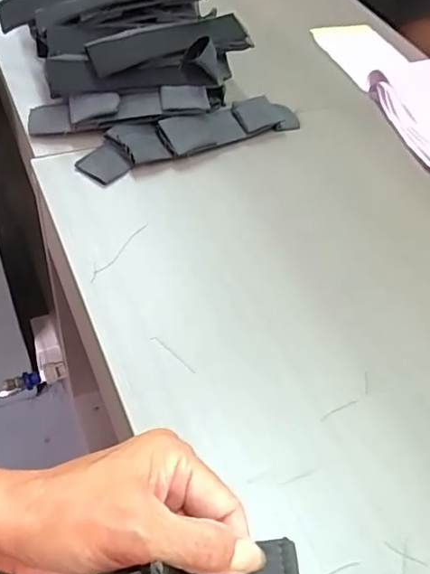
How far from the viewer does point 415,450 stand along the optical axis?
39.0 centimetres

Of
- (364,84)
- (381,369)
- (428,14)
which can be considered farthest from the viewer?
(428,14)

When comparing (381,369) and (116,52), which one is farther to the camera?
(116,52)

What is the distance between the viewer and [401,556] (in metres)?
0.347

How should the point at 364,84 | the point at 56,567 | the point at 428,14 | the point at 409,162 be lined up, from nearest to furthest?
the point at 56,567 < the point at 409,162 < the point at 364,84 < the point at 428,14

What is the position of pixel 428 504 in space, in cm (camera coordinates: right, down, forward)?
(14.8, 15.4, 36.8)

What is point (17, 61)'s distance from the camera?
673 mm

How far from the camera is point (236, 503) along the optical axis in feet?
0.752

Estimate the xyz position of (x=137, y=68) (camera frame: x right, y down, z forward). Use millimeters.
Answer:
(-87, -238, 572)

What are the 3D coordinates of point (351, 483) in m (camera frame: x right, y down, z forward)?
(0.096, 0.141, 0.372)

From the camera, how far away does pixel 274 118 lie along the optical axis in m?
0.619

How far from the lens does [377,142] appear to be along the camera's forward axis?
636 millimetres

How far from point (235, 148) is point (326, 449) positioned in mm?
351

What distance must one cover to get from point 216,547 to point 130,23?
56.6cm

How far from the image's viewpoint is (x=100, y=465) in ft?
0.700

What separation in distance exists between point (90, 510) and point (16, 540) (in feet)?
0.109

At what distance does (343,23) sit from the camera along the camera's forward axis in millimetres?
834

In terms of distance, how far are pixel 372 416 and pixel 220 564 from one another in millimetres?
240

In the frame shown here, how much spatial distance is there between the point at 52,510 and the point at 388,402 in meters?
0.293

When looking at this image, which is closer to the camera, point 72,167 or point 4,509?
point 4,509

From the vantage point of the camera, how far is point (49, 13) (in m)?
0.607

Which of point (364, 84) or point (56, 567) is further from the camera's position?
point (364, 84)

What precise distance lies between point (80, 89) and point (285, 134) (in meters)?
0.239
